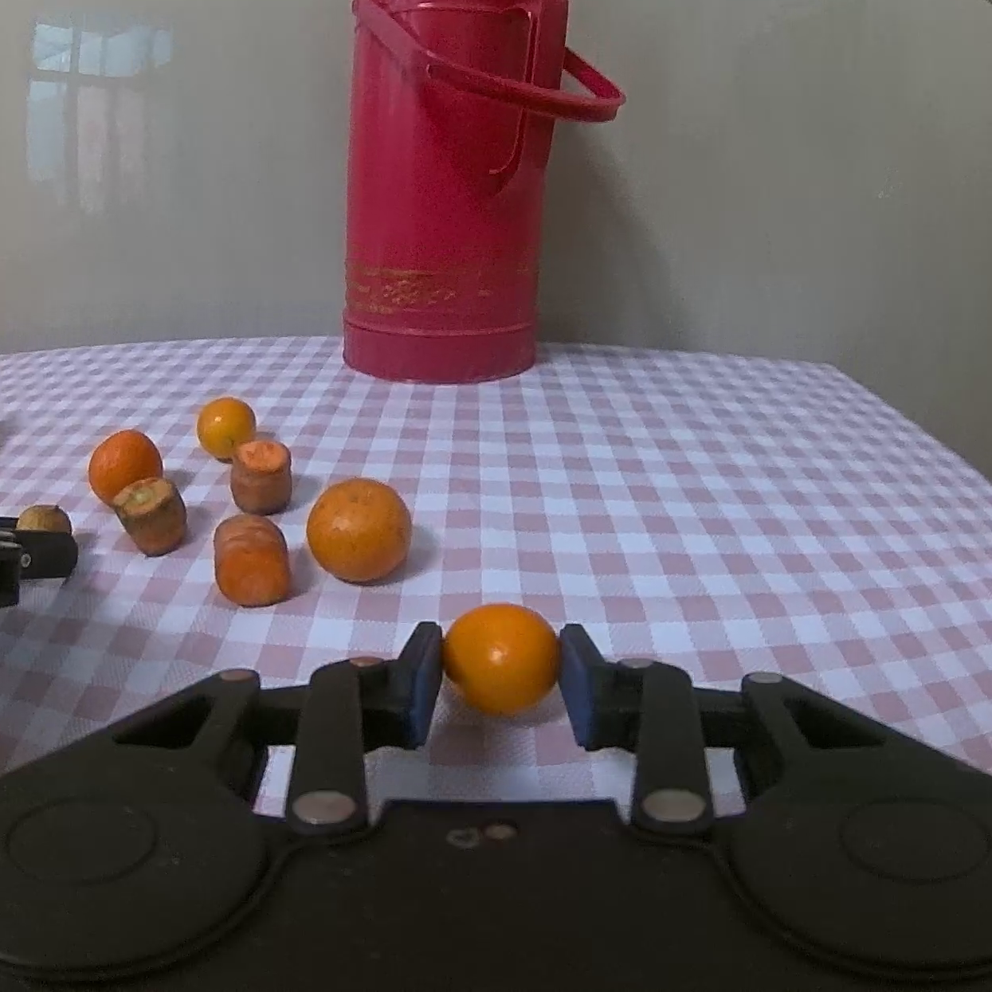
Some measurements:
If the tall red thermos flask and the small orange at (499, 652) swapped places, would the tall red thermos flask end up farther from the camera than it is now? No
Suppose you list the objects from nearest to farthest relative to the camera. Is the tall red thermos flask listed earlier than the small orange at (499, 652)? No
